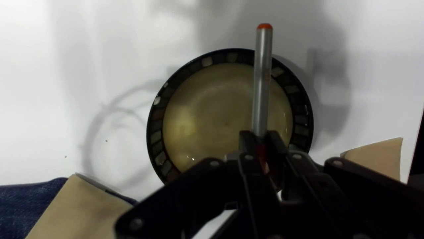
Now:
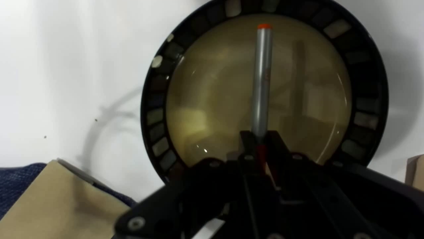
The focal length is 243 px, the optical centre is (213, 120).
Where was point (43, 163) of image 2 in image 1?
[64, 178]
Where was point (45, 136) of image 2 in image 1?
[65, 156]
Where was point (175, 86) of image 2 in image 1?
[168, 114]
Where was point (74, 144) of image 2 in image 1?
[89, 161]
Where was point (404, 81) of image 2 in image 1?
[331, 99]
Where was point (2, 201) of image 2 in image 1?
[30, 211]
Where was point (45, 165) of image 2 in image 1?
[66, 179]
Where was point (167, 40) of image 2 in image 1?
[163, 87]
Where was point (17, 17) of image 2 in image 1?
[45, 68]
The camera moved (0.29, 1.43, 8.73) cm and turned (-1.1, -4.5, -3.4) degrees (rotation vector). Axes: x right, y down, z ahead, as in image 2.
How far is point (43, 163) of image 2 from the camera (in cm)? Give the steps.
Match in image 1: (64, 178)
Lens distortion: small
Without the rotation = (64, 178) rotated by (1.1, 4.5, 3.4) degrees = (87, 163)
Shift in x = 87 − 43 = 44 px
Pixels from centre = 87 − 213 = -126 px
Depth = (focal length × move right − pixels from centre × move ahead) / shift = (243 × 0.29 − (-126) × 8.73) / 44 = (70.47 − (-1099.98)) / 44 = 1170.45 / 44 = 26.6 cm
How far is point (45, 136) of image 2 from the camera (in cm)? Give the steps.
Match in image 1: (65, 156)
Lens distortion: small
Without the rotation = (65, 156) rotated by (1.1, 4.5, 3.4) degrees = (89, 142)
Shift in x = 89 − 45 = 44 px
Pixels from centre = 89 − 213 = -124 px
Depth = (focal length × move right − pixels from centre × move ahead) / shift = (243 × 0.29 − (-124) × 8.73) / 44 = (70.47 − (-1082.52)) / 44 = 1152.99 / 44 = 26.2 cm
